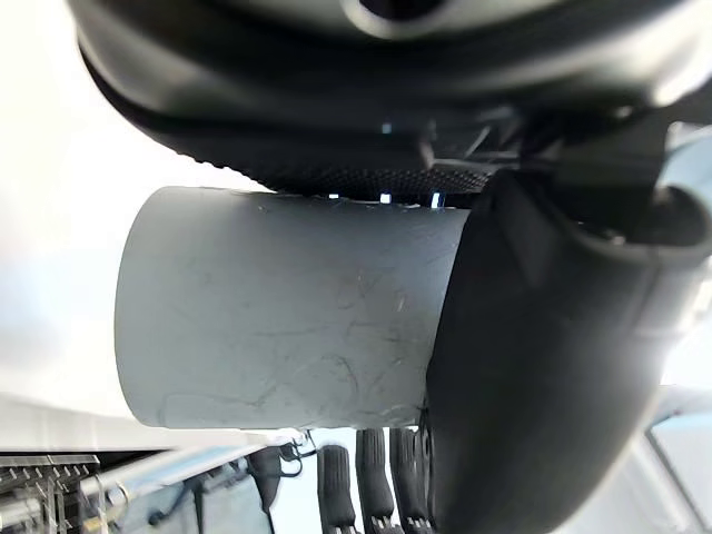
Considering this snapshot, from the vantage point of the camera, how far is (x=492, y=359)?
0.181 ft

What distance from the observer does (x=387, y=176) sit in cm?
7.0

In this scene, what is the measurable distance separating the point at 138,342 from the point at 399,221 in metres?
0.066

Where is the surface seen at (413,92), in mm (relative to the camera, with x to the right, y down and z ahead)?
(5, -25, 44)

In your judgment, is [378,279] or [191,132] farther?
[378,279]

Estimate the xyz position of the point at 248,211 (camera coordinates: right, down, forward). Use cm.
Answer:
(-3.0, -1.7, 8.1)

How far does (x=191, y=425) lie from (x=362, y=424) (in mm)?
40

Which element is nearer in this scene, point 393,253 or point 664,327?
point 664,327

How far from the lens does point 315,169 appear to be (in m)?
0.065

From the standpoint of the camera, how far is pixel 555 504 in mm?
55

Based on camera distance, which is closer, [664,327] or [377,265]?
[664,327]

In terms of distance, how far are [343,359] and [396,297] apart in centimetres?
1.9

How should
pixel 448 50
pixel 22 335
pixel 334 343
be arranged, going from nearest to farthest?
pixel 448 50, pixel 334 343, pixel 22 335

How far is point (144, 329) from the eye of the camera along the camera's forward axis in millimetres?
73

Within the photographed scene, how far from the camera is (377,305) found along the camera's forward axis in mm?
76

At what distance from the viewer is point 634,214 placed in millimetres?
43

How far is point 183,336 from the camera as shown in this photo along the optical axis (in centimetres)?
7.3

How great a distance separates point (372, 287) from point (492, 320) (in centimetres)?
3.0

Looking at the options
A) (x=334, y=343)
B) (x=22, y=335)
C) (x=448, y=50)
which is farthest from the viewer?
(x=22, y=335)

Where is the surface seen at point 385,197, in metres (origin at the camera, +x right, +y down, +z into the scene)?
(0.004, -0.023, 0.089)

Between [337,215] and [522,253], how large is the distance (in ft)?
0.155

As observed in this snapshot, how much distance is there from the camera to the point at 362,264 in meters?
0.078
